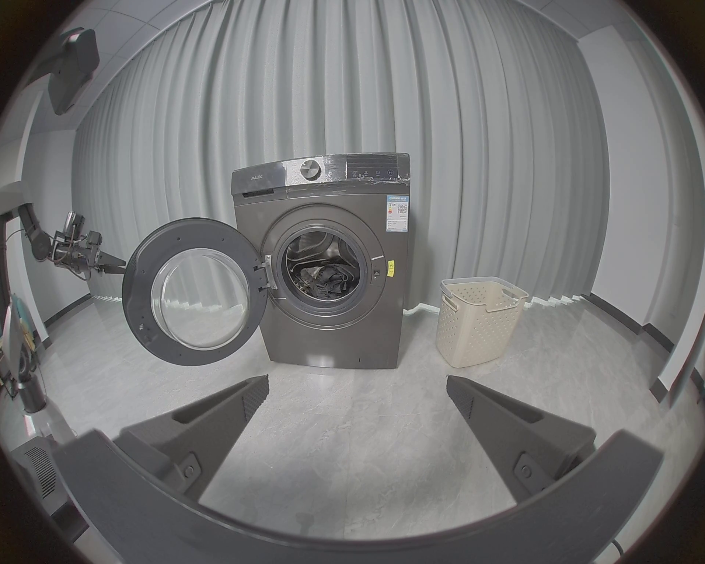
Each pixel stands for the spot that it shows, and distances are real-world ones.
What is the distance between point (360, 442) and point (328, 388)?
0.872ft

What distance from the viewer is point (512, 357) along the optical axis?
2.510 ft

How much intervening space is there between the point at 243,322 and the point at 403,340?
0.785 meters

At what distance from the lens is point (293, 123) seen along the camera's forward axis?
34.33 inches

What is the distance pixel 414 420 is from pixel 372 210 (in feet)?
2.363

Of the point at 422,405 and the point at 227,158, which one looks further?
the point at 227,158

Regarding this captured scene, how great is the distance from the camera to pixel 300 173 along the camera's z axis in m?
0.519

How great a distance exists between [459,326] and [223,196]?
1.478 meters

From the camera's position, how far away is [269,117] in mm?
843

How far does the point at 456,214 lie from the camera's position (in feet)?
3.378

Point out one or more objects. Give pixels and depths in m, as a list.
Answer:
- machine [331, 205]: 0.558 m

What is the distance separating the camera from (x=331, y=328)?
727 mm

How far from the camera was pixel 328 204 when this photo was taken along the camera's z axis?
55.5 cm

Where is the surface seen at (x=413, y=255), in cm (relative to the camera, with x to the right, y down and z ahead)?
(37.0, -16.3, 112.5)

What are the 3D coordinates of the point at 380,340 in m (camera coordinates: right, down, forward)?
(0.111, 0.230, 0.730)

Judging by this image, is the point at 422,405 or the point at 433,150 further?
the point at 433,150

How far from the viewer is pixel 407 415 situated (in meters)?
0.589

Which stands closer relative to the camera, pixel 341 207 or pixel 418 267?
pixel 341 207
